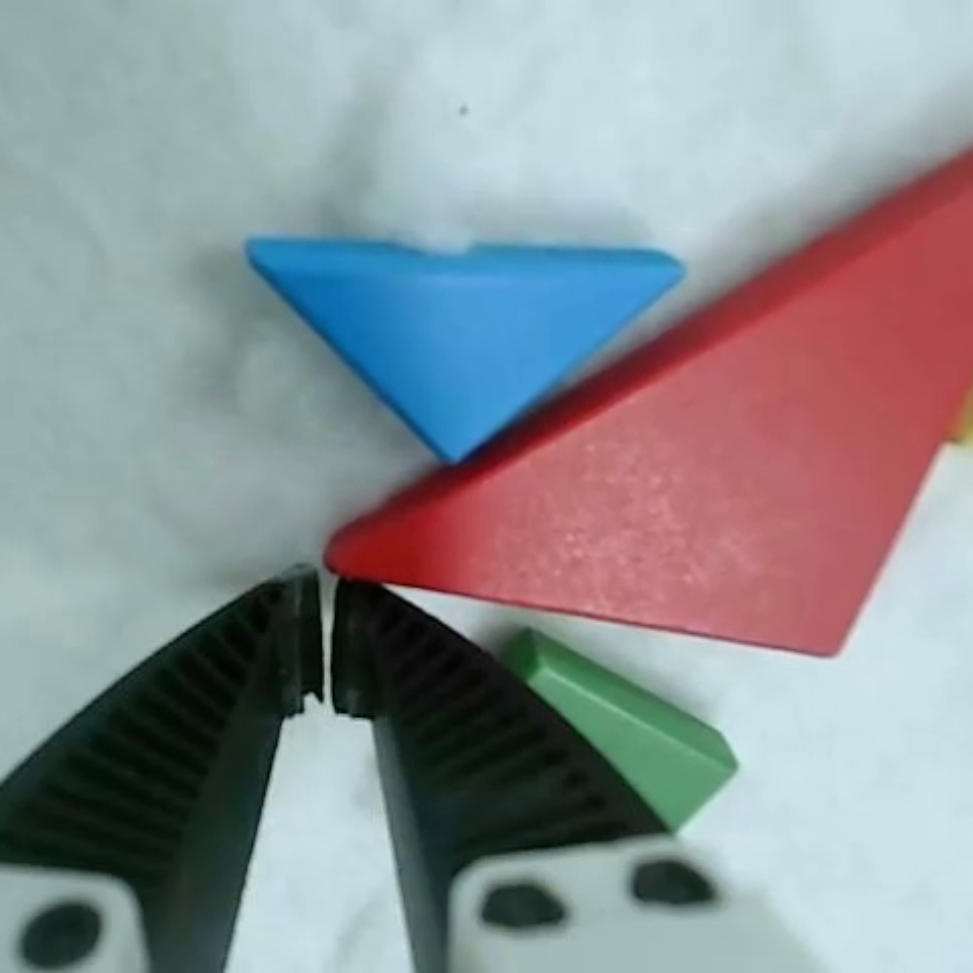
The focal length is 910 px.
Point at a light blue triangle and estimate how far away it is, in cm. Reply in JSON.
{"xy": [461, 327], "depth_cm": 10.1}
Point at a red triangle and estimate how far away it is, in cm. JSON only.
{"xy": [698, 487], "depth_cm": 11.1}
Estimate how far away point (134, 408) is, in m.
0.114
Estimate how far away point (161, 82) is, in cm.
10.0
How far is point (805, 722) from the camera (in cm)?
13.5
